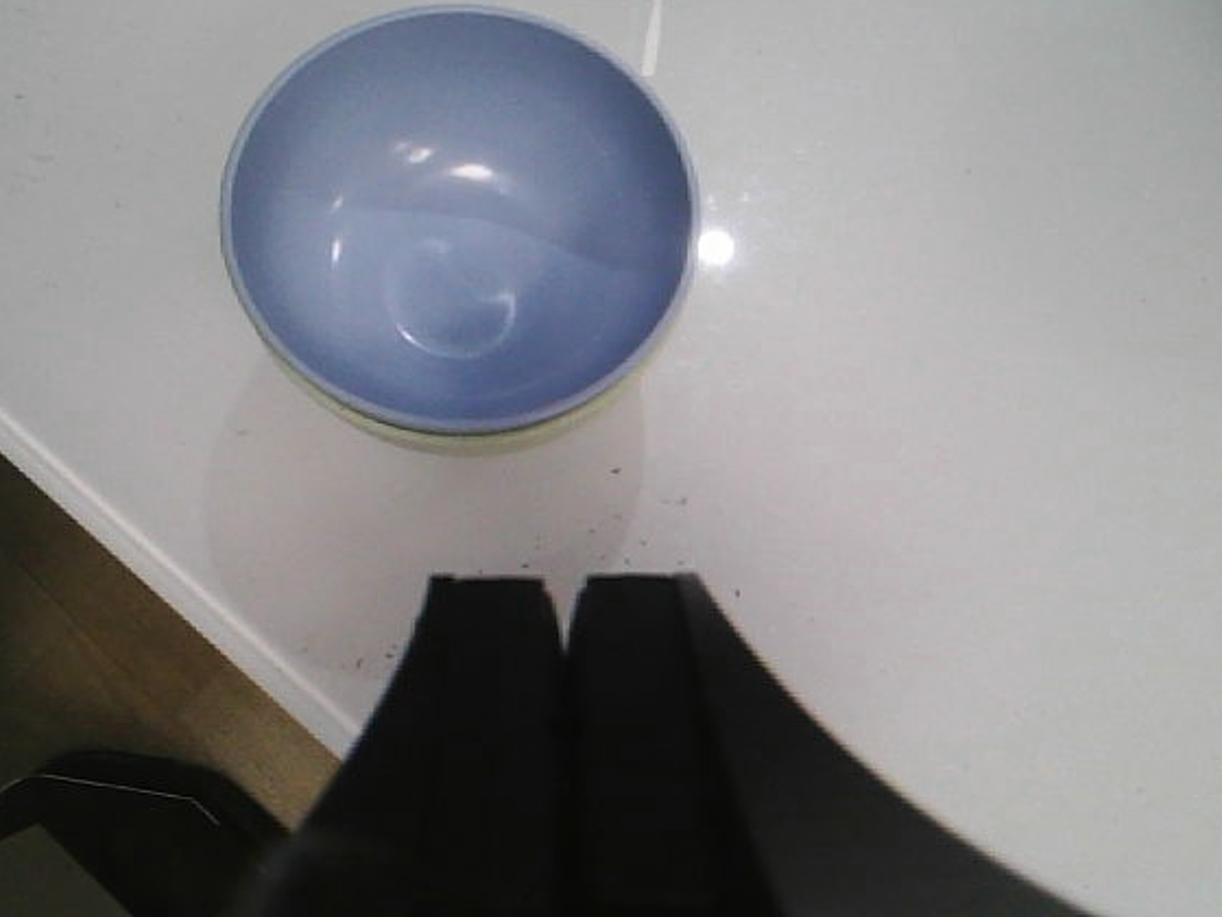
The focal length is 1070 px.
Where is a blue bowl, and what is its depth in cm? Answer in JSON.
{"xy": [461, 201], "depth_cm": 36.2}
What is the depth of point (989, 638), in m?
0.328
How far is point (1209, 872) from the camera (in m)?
0.301
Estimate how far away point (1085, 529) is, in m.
0.343
